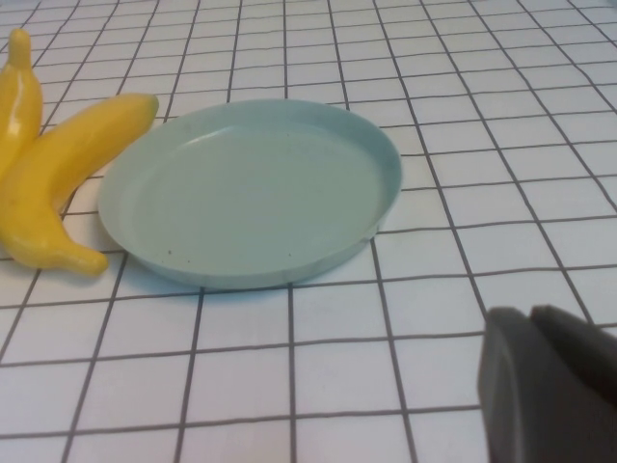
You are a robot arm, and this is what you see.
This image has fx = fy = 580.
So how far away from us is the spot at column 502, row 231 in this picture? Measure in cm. 34.4cm.
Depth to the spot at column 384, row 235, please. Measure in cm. 34.1cm.
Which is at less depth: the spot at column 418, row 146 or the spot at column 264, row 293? The spot at column 264, row 293.
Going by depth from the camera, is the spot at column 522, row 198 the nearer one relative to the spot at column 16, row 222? No.
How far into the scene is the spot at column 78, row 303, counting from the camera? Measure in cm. 30.5cm.
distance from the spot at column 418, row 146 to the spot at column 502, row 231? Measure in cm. 10.0cm.
